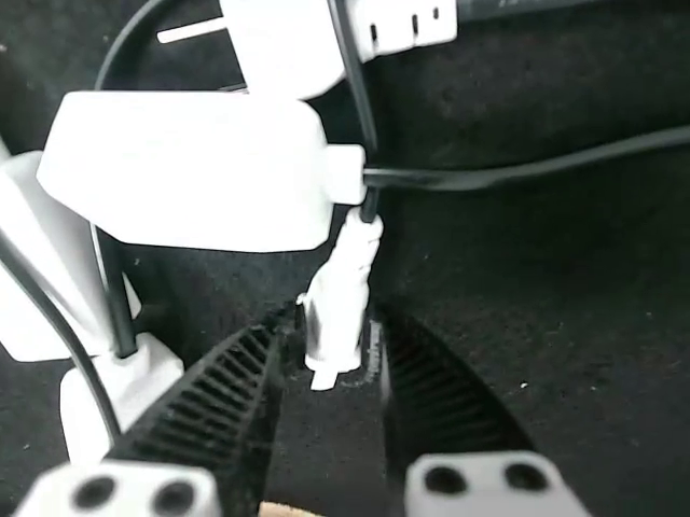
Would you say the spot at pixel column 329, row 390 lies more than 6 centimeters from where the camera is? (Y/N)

Y

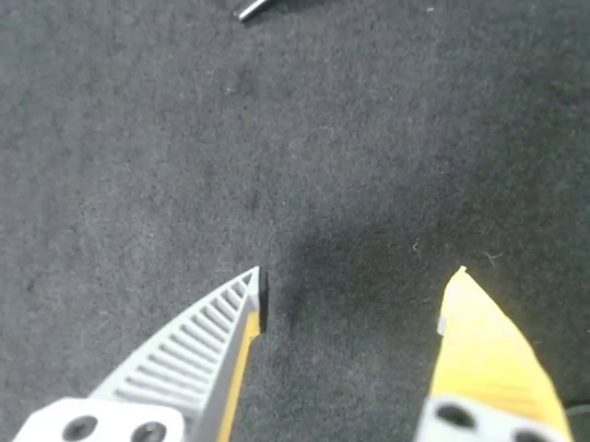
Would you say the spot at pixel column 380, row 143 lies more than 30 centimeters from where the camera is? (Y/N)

N

